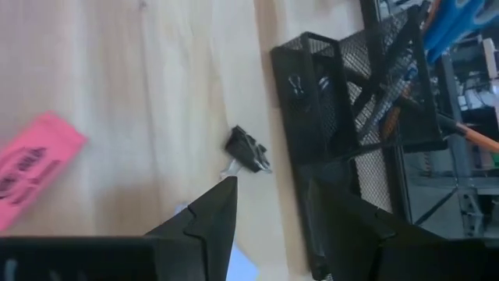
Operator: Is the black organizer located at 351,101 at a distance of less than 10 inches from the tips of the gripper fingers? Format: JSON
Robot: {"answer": true}
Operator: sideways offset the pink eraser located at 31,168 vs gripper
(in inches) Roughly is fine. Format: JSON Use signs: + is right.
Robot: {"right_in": -4}
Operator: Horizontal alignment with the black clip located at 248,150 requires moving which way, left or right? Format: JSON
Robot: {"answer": "left"}
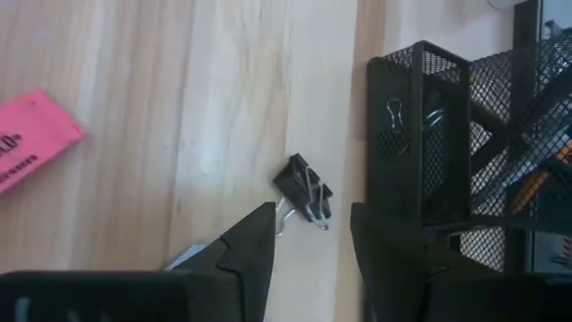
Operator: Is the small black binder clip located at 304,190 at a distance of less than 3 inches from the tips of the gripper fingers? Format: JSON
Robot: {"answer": true}
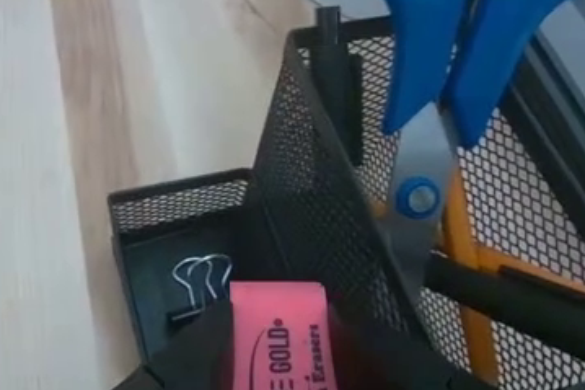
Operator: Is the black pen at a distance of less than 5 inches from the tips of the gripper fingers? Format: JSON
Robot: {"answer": true}
